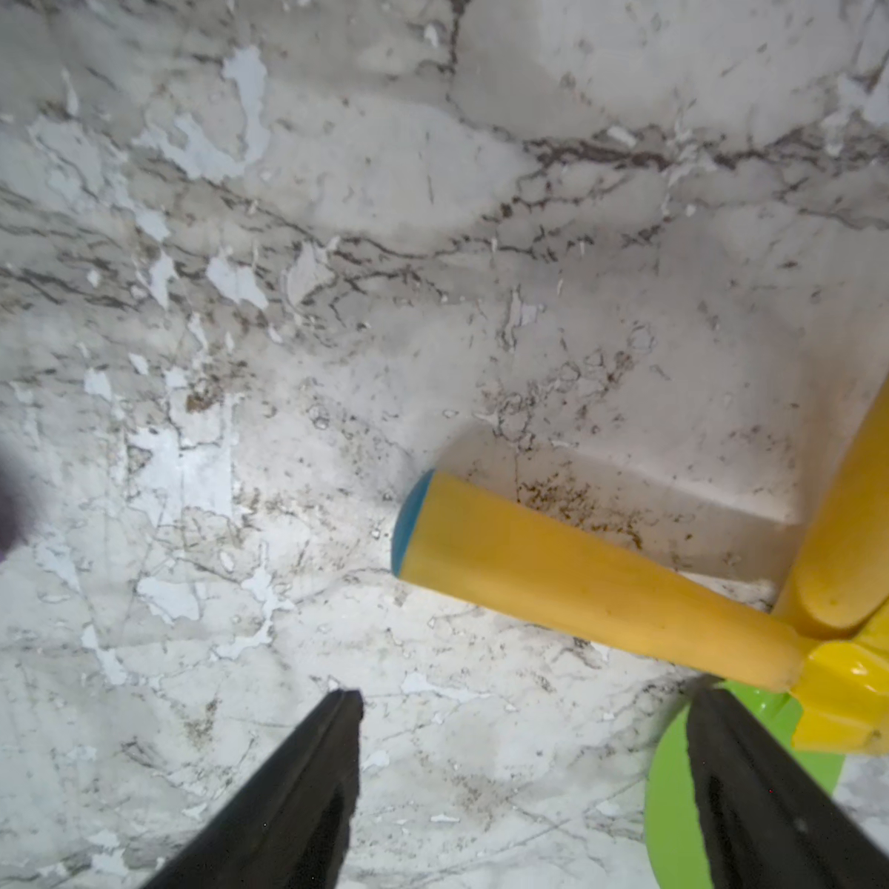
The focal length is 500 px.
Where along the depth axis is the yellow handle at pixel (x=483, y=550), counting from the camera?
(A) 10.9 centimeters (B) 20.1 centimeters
A
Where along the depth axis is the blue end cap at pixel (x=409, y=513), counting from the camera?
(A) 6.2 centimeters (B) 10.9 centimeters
B
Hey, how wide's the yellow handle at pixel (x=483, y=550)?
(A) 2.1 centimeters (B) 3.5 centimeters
A
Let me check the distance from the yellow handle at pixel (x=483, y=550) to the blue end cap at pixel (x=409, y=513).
1.8 centimeters
